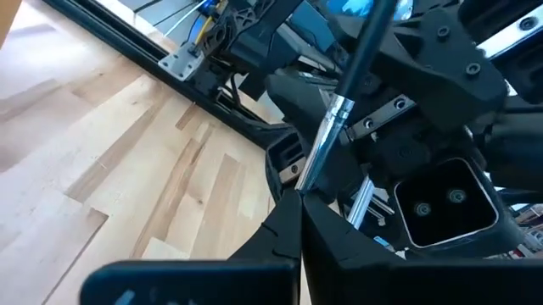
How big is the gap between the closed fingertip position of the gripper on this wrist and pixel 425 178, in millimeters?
92

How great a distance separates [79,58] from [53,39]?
3.8cm

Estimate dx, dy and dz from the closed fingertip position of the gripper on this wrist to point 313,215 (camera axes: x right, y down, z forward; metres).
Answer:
(0.002, -0.001, -0.027)

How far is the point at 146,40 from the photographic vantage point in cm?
49.2

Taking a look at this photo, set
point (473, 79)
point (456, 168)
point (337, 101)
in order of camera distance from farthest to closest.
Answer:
point (456, 168) → point (473, 79) → point (337, 101)

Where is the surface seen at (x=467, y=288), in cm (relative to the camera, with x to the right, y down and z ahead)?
(2.5, 1.8, 3.6)

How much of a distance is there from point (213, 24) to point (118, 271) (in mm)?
475

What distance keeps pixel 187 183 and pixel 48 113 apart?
166mm

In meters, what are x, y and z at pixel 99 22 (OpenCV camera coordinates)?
(-0.281, -0.214, 0.438)

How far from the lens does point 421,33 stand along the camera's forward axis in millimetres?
133

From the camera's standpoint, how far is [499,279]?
0.115 feet

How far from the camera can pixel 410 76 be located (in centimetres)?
11.3

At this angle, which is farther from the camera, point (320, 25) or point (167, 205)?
point (320, 25)

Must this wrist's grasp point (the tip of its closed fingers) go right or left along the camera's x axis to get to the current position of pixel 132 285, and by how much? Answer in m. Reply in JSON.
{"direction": "left", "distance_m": 0.029}

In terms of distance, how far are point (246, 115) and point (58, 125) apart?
321 millimetres

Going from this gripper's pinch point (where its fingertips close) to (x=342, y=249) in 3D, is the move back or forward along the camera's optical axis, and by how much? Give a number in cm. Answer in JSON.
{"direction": "back", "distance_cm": 4.7}

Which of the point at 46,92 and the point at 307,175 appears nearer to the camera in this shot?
the point at 307,175

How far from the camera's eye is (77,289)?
206mm

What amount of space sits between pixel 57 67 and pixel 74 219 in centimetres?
21.8

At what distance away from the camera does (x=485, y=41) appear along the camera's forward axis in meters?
0.132

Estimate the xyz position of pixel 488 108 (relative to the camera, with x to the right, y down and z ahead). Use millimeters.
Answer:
(91, -20, 116)

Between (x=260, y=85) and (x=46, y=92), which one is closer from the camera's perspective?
(x=46, y=92)

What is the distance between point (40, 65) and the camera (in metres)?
0.325

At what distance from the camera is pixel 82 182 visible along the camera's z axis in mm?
264

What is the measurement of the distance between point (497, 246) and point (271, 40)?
0.394 m

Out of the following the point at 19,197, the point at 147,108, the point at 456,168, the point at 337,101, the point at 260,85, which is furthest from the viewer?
the point at 260,85

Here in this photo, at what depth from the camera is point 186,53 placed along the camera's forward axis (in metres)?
0.472
